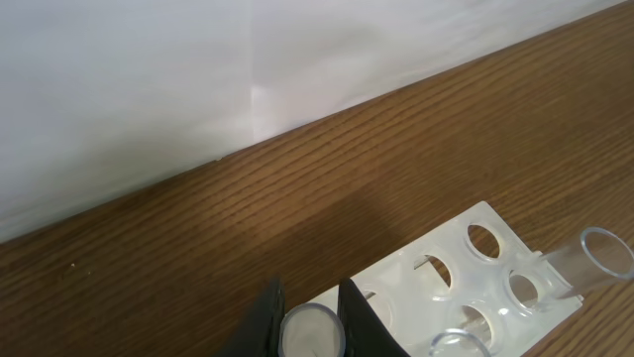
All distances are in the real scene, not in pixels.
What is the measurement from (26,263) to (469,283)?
0.26 m

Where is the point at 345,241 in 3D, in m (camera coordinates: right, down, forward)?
(0.025, 0.044, 0.230)

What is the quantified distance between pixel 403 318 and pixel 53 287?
0.21m

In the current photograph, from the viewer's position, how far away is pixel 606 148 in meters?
0.30

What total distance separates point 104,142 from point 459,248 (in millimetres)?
206

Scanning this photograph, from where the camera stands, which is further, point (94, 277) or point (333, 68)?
point (333, 68)

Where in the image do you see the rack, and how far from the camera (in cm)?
(466,268), 12.9 cm

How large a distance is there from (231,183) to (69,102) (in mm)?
113

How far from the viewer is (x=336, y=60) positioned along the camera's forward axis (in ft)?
0.82

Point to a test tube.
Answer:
[313, 334]

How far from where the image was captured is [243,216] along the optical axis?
9.22 inches

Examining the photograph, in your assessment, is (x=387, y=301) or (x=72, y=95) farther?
(x=72, y=95)

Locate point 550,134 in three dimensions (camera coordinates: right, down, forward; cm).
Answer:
(23.2, -4.4, 30.8)

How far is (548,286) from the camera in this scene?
0.13m

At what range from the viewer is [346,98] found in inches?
11.53

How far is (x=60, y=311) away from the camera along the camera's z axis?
192 mm

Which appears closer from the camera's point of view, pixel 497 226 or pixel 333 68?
pixel 497 226

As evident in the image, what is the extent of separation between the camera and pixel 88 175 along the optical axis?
20.9 centimetres

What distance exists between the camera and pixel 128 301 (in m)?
0.20
